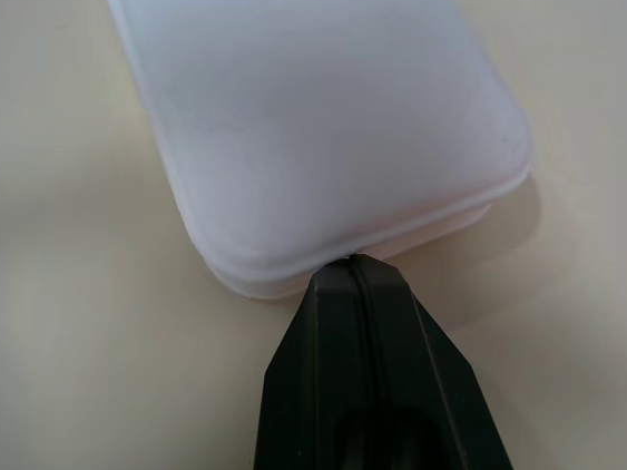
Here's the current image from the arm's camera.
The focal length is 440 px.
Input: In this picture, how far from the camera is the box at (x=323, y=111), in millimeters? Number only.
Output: 92
